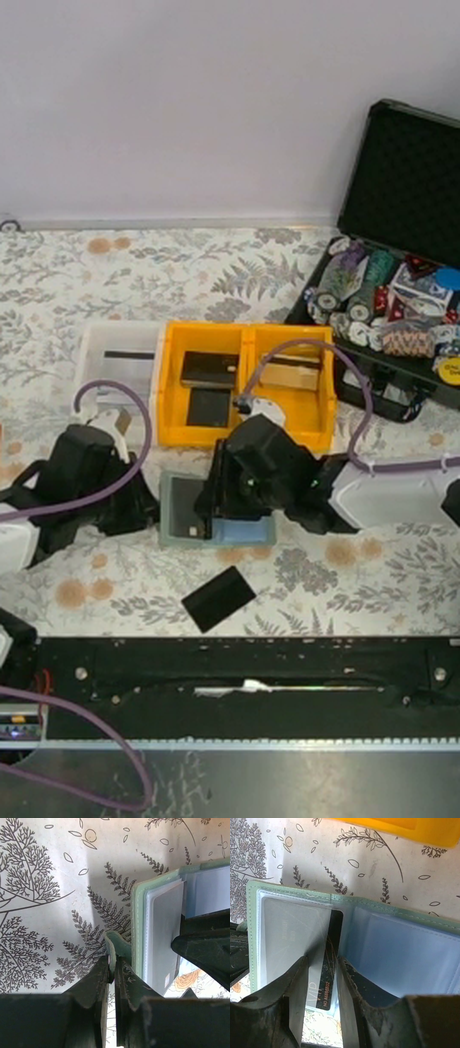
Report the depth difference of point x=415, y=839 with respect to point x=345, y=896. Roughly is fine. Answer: Depth difference is -1 in.
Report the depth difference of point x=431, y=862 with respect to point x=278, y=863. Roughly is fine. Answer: Depth difference is -2 in.
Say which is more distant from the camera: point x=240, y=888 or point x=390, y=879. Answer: I think point x=240, y=888.
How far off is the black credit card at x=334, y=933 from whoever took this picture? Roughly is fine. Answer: That's 5 in.
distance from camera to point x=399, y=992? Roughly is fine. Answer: It's about 5 in away.
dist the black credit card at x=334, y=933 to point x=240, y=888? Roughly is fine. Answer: The distance is about 5 in.
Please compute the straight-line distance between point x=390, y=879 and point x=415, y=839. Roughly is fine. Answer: It's about 1 in.
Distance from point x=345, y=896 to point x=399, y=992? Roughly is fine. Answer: Somewhere around 3 in.
